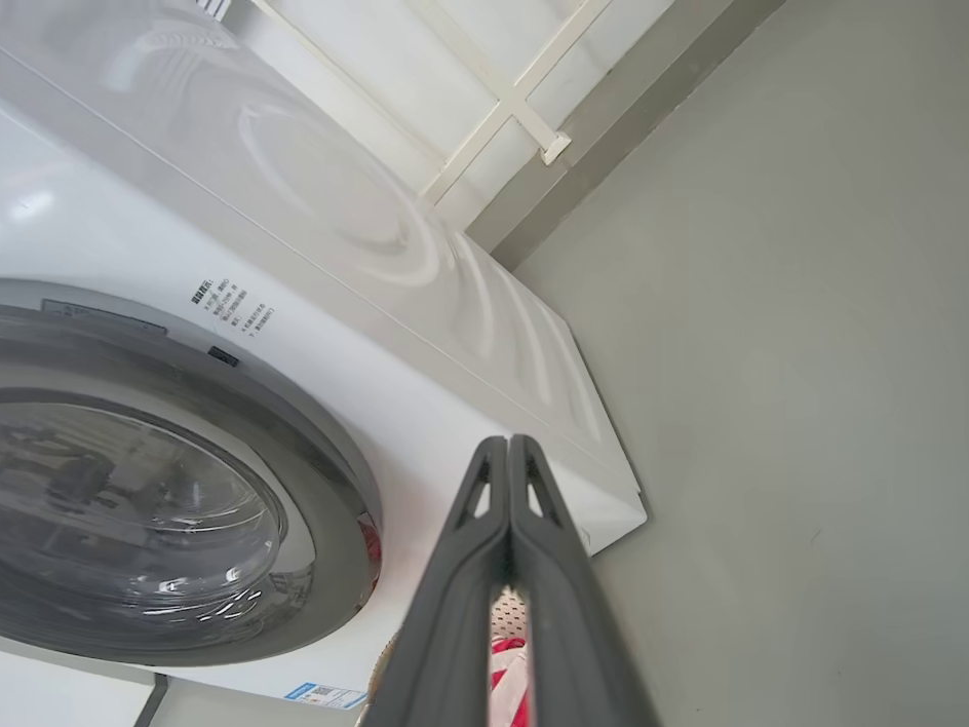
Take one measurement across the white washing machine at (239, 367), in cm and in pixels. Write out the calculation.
True size: about 81.7 cm
Edges: (239, 46), (239, 689)
Apparent size = 689 - 46 = 643 px
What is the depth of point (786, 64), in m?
0.825
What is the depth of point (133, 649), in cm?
54.8
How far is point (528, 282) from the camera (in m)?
1.106
